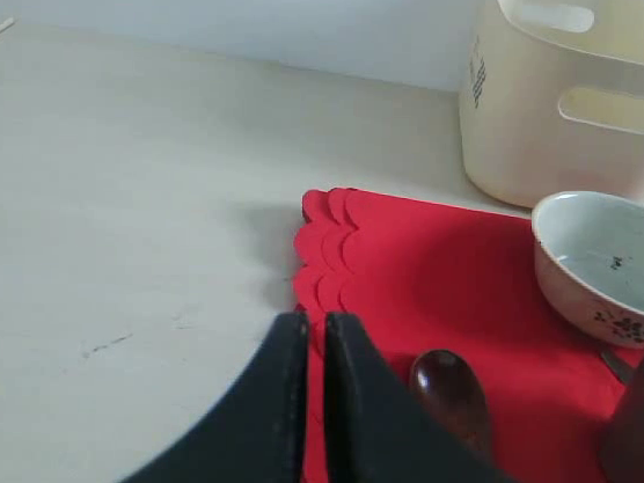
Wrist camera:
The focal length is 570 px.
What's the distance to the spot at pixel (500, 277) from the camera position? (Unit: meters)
0.387
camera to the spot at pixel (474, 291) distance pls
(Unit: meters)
0.373
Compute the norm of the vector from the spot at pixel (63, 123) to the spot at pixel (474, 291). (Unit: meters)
0.363
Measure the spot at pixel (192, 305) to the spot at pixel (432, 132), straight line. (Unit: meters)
0.324
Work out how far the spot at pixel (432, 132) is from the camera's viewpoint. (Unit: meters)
0.565
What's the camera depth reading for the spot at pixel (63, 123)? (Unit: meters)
0.482
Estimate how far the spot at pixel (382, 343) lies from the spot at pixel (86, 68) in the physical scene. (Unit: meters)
0.430
